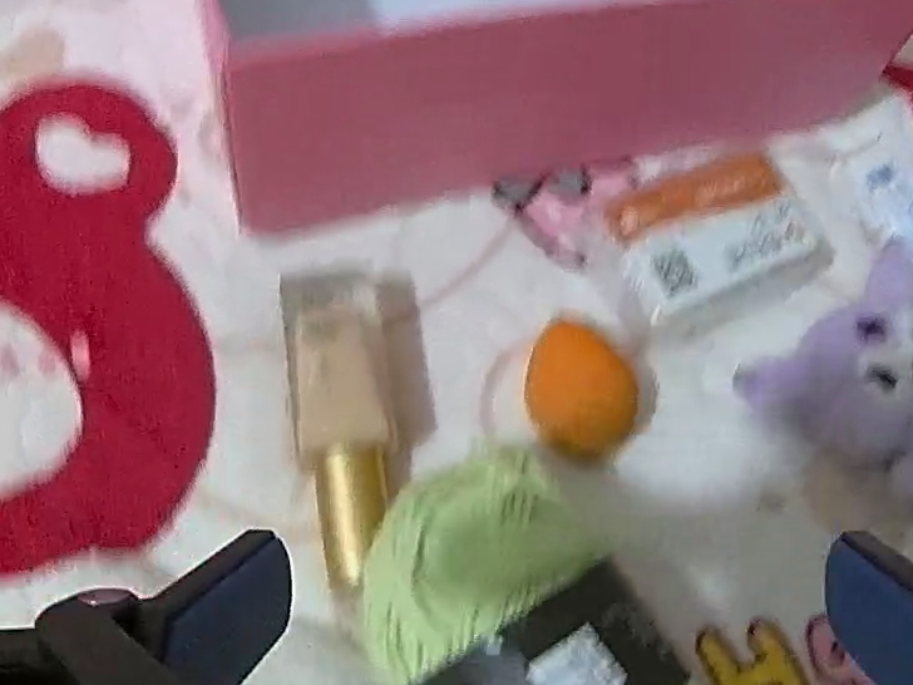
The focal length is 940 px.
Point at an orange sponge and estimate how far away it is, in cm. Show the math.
Location: (578, 366)
Edges: (533, 348), (625, 440)
Size in the image = √((625 − 533)² + (440 − 348)²) = 130 px
Physical size ≈ 4.5 cm
Depth = focal length × physical size / size in the image = 940 × 4.5 / 130 = 32.5 cm
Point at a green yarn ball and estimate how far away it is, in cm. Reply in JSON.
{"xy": [528, 617], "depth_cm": 23.9}
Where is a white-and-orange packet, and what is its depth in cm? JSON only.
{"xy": [716, 241], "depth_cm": 35.2}
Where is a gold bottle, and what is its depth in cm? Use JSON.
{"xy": [346, 404], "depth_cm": 30.0}
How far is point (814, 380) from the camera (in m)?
0.340
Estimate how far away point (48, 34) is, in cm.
34.9
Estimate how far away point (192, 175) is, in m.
0.345
